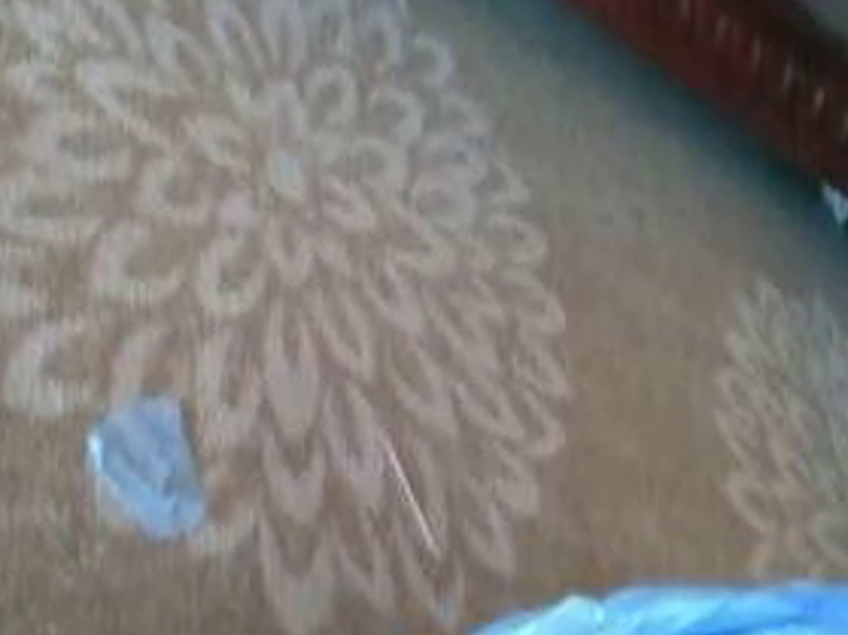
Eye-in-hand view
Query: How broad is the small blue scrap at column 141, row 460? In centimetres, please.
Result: That'd be about 4.6 cm.
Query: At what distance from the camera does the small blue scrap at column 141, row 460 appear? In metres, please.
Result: About 0.469 m.
